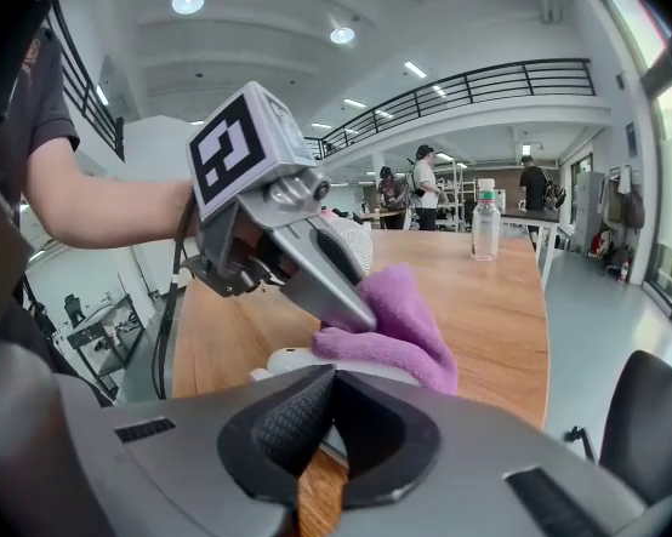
What's the depth of the cloth at pixel (394, 329) in this frame?
Answer: 0.126 m
The point at (371, 329) is how far from the camera?
Answer: 0.129 m
The point at (307, 121) from the cloth at pixel (394, 329), distance?
Answer: 6.194 m
distance camera the point at (307, 121)
Answer: 4.500 m
Is the point at (453, 200) or is the point at (352, 382) the farther one from the camera?
Answer: The point at (453, 200)
how far the point at (453, 200) from the point at (275, 307)
Answer: 4.386 m
Range to the point at (275, 307)?
Answer: 0.350 m
Along the viewing direction, how far away is the point at (374, 347)?
Answer: 0.117 m
